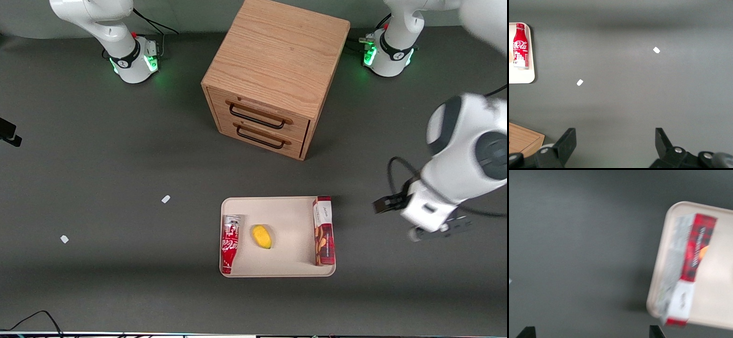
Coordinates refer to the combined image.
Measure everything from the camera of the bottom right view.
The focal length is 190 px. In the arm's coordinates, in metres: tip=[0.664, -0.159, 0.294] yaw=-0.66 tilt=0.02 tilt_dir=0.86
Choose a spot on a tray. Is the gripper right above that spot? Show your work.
Tray: at (724, 308)
Going straight down, the gripper lands at: (599, 268)
Offset right in the picture ≈ 0.300 m
Offset up in the picture ≈ -0.100 m
Picture right, in the arm's axes = (cos(yaw), sin(yaw)) = (cos(-0.66), sin(-0.66)) = (0.790, -0.613)
Picture up, in the arm's axes = (-sin(yaw), cos(yaw)) = (0.613, 0.790)
Move = offset right × picture right + offset up × picture up = 0.300 × (0.790, -0.613) + (-0.100) × (0.613, 0.790) = (0.176, -0.263) m
Goal = tip + move = (0.664, -0.159) + (0.176, -0.263) = (0.840, -0.422) m
Length of the move = √(0.176² + (-0.263)²) = 0.316 m
Lined up (within 0.02 m)? 0.316 ≥ 0.02, so no
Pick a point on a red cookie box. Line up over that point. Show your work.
Red cookie box: at (687, 268)
Going straight down, the gripper lands at: (599, 268)
Offset right in the picture ≈ 0.158 m
Offset up in the picture ≈ 0.018 m
Picture right, in the arm's axes = (cos(yaw), sin(yaw)) = (cos(-0.66), sin(-0.66)) = (0.790, -0.613)
Picture up, in the arm's axes = (-sin(yaw), cos(yaw)) = (0.613, 0.790)
Move = offset right × picture right + offset up × picture up = 0.158 × (0.790, -0.613) + 0.018 × (0.613, 0.790) = (0.136, -0.083) m
Goal = tip + move = (0.664, -0.159) + (0.136, -0.083) = (0.800, -0.242) m
Length of the move = √(0.136² + (-0.083)²) = 0.159 m
Lined up already (within 0.02 m)? 0.159 ≥ 0.02, so no
